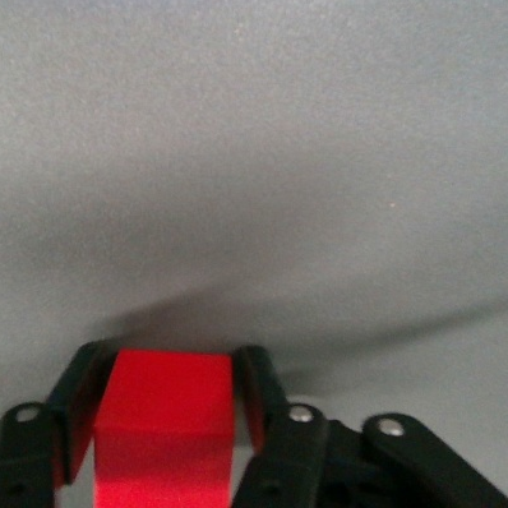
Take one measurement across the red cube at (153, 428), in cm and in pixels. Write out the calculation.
Actual span ≈ 3.5 cm
Edges: (91, 428), (235, 428)
Span in pixels = 235 − 91 = 144 px
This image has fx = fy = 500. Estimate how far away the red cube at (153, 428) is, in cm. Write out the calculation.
Depth = focal length × actual span / span in pixels = 500 × 3.5 / 144 = 12.2 cm
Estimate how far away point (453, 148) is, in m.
0.13
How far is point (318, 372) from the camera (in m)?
0.15
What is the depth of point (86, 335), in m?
0.15
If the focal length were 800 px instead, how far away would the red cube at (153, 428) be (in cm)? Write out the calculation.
Depth = focal length × actual span / span in pixels = 800 × 3.5 / 144 = 19.4 cm
